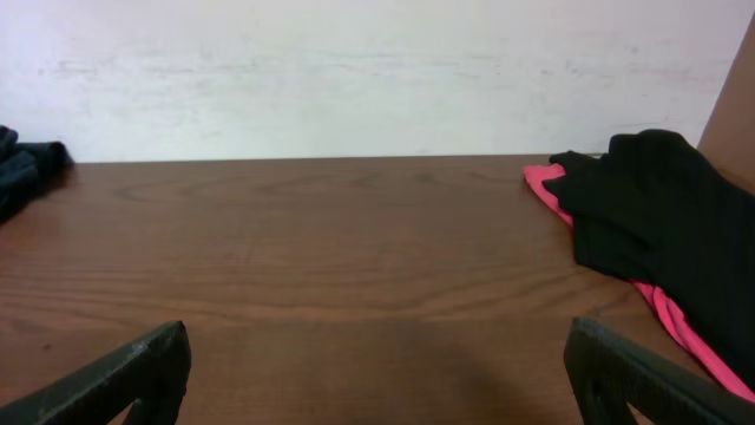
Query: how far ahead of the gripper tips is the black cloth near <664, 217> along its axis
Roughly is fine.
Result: 28 cm
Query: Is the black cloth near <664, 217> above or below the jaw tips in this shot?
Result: above
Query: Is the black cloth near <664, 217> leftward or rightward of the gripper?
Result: right
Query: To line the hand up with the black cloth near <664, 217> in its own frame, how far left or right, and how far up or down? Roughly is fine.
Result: 29 cm right; 10 cm down
